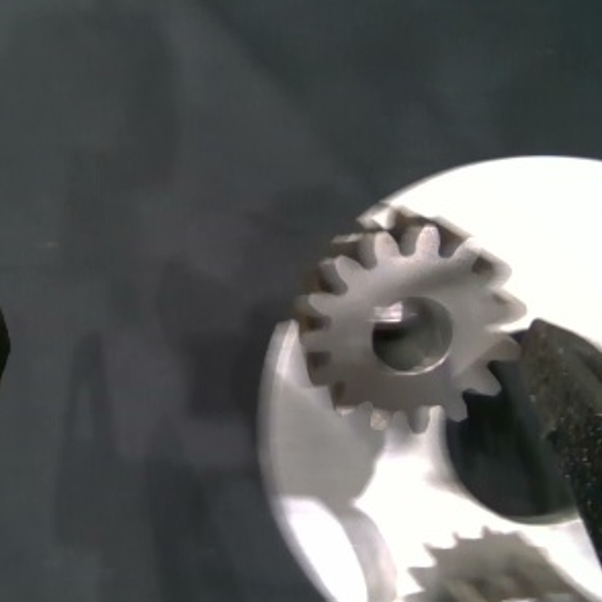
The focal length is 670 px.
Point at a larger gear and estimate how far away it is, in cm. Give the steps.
Location: (406, 308)
Opposite edges: (367, 405), (458, 233)
Size in the image = sqrt((458 - 367)**2 + (405 - 233)**2) = 195 px
Actual size ~ 3.6 cm
Depth = focal length * actual size / size in the image = 670 * 3.6 / 195 = 12.4 cm
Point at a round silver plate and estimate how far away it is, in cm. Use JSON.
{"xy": [598, 230], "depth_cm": 17.4}
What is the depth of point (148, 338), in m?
0.186
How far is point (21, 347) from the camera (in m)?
0.189
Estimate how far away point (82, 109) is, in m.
0.187
